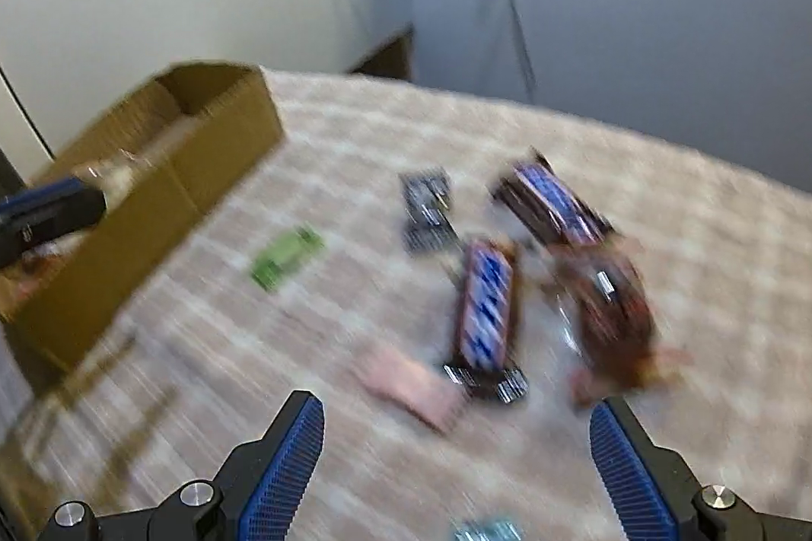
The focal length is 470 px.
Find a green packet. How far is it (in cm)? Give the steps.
Location: (299, 244)
Edge pixels: (255, 282), (313, 229)
Apparent size = √((313 - 255)² + (282 - 229)²) = 79 px
Physical size ≈ 4.7 cm
Depth = focal length · physical size / apparent size = 470 · 4.7 / 79 = 28.0 cm
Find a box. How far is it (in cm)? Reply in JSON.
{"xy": [202, 124], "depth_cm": 26.6}
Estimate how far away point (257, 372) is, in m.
0.221
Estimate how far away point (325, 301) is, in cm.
24.6
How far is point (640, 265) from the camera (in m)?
0.237
